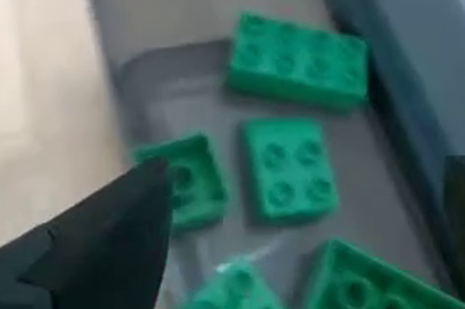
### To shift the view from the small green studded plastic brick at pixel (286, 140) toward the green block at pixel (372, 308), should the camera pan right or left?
Right

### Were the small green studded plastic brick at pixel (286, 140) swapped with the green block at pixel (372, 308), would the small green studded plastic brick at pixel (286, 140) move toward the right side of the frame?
Yes

